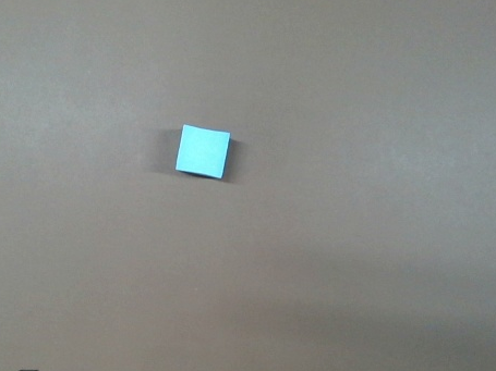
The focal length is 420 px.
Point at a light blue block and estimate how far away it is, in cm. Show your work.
Position in the image: (202, 146)
Opposite edges: (179, 147), (226, 155)
Size in pixels = √((226 - 179)² + (155 - 147)²) = 48 px
Actual size ≈ 6.3 cm
Depth = focal length · actual size / size in pixels = 420 · 6.3 / 48 = 55.1 cm
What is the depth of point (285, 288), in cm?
63.5
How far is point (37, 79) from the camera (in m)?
0.598
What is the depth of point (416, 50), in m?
0.586
